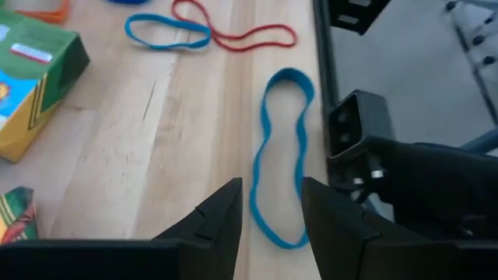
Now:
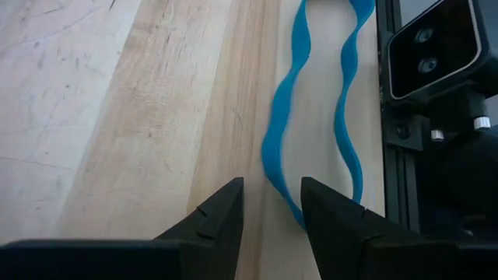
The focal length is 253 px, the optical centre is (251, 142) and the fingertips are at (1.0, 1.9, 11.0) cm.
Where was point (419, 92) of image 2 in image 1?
[343, 154]
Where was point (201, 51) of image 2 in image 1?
[202, 139]
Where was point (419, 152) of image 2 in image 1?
[353, 191]
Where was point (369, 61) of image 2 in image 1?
[317, 128]
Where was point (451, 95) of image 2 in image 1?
[360, 156]
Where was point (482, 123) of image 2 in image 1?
[376, 174]
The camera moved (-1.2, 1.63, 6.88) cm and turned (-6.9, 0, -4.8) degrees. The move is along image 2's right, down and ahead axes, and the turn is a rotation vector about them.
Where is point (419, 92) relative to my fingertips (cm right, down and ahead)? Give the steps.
Same point in image 1: (343, 154)
Lens distortion: small
Without the rotation = (343, 154) rotated by (6.9, 0, 4.8) degrees = (343, 131)
Parallax in x = 343 - 419 = -76 px
Pixels from centre = 343 - 251 = 92 px
Depth = (focal length * move right - pixels from centre * move ahead) / parallax = (253 * (-1.2) - 92 * 6.88) / (-76) = (-303.6 - 632.96) / (-76) = -936.56 / (-76) = 12.3 cm
Right of the camera = (x - centre x) * depth / focal length = (419 - 251) * 12.3 / 253 = 8.2 cm
Down from the camera = (y - centre y) * depth / focal length = (92 - 142) * 12.3 / 253 = -2.4 cm
From the fingertips = (right, down, depth) - fingertips = (8.2, -2.4, 12.3) - (1.0, 1.9, 11.0) = (7.2, -4.3, 1.3) cm
Between the fingers? no
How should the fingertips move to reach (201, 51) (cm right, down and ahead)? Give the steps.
Same point in image 1: (202, 139)
Lens distortion: small
Without the rotation = (202, 139) rotated by (6.9, 0, 4.8) degrees = (203, 104)
Parallax in y = 104 - 51 = 53 px
Pixels from centre = 104 - 142 = -38 px
Depth = (focal length * move down - pixels from centre * move ahead) / parallax = (253 * 1.63 - (-38) * 6.88) / 53 = (412.39 - (-261.44)) / 53 = 673.83 / 53 = 12.7 cm
Right of the camera = (x - centre x) * depth / focal length = (201 - 251) * 12.7 / 253 = -2.5 cm
Down from the camera = (y - centre y) * depth / focal length = (51 - 142) * 12.7 / 253 = -4.6 cm
From the fingertips = (right, down, depth) - fingertips = (-2.5, -4.6, 12.7) - (1.0, 1.9, 11.0) = (-3.5, -6.5, 1.7) cm
Between the fingers? no
